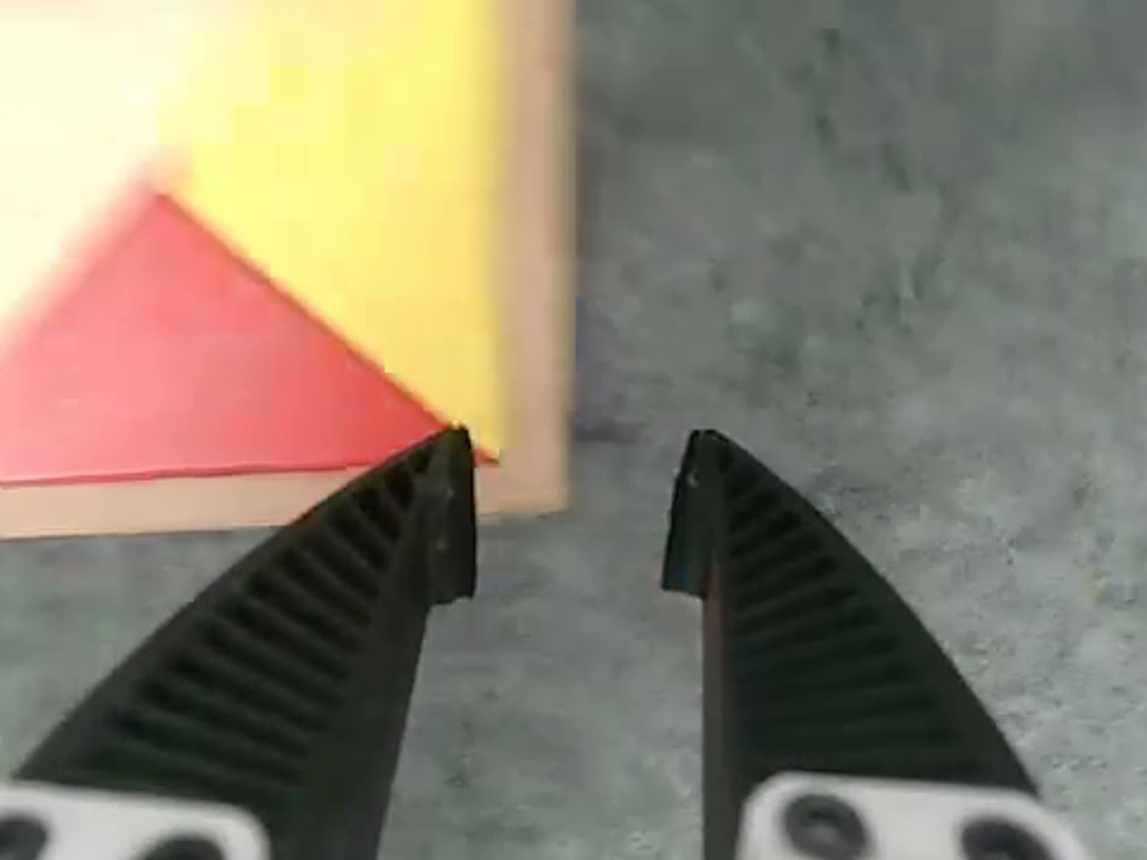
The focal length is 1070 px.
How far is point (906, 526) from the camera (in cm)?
19.4
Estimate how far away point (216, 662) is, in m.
0.089
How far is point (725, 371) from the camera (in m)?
0.184
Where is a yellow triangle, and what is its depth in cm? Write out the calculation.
Pixel: (342, 118)
Edges: (187, 157), (500, 157)
Size in pixels = 500 - 187 = 313 px
Physical size ≈ 4.9 cm
Distance = focal length × physical size / size in pixels = 1070 × 4.9 / 313 = 16.8 cm
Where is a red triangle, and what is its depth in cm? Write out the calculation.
Pixel: (168, 366)
Edges: (152, 194), (165, 473)
Size in pixels = √((165 - 152)² + (473 - 194)²) = 279 px
Physical size ≈ 4.8 cm
Distance = focal length × physical size / size in pixels = 1070 × 4.8 / 279 = 18.4 cm
